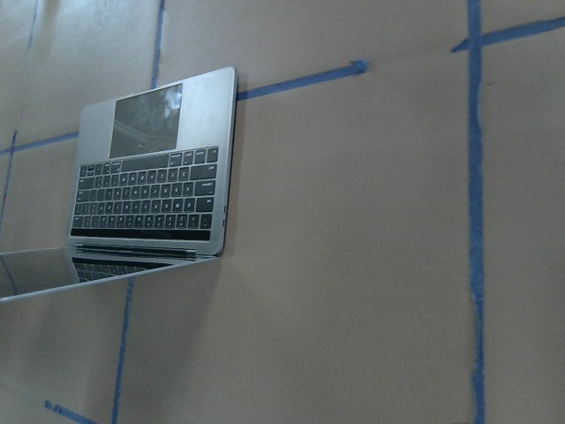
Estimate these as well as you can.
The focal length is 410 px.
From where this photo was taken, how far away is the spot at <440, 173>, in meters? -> about 0.321 m
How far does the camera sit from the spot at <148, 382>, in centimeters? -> about 46.4 cm
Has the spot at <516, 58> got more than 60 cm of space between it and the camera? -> no
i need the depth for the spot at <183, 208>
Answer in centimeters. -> about 46.6 cm
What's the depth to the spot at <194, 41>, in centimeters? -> about 51.6 cm
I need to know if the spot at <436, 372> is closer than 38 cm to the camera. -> yes
